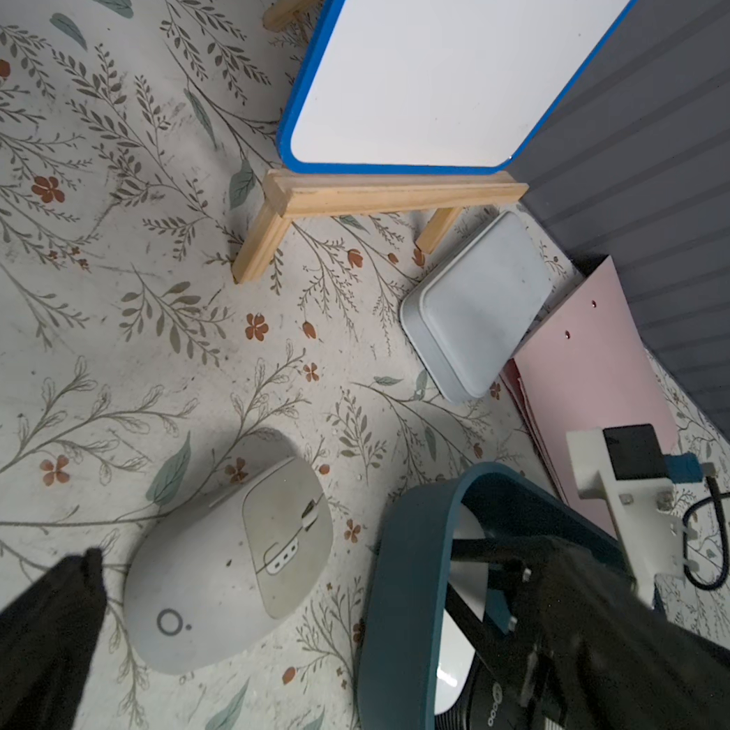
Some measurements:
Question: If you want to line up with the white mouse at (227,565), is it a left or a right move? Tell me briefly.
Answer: Should be left.

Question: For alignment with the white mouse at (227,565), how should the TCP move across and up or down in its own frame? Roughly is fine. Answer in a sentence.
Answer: It's 38 mm left and 92 mm down in the gripper's frame.

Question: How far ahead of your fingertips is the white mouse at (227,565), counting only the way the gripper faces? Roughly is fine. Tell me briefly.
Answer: Around 70 mm forward.

